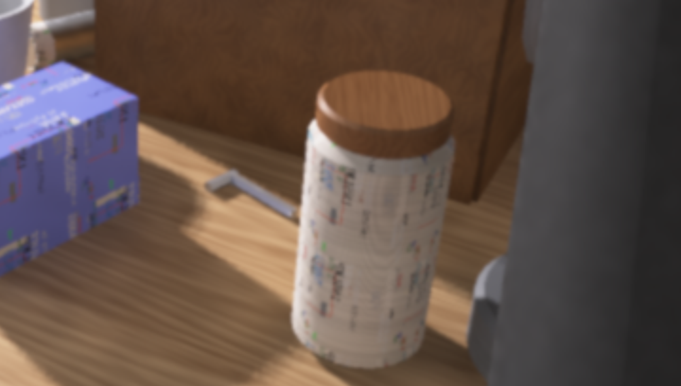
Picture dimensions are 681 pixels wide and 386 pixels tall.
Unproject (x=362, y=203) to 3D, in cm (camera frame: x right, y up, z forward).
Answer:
(0.9, -0.5, 50.3)

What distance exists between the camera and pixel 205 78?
72.8 cm

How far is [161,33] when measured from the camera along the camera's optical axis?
28.51 inches

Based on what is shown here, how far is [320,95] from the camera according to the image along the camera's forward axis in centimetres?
51.0

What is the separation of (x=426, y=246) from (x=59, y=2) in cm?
45.3

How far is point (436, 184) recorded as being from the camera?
0.509m

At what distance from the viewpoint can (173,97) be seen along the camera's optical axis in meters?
0.745

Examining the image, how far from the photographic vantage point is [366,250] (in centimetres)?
51.5

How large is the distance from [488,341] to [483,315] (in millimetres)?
13

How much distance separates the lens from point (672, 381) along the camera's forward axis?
27.1 centimetres

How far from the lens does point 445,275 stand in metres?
0.634

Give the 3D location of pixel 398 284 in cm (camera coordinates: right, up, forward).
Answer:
(2.6, -4.2, 52.9)
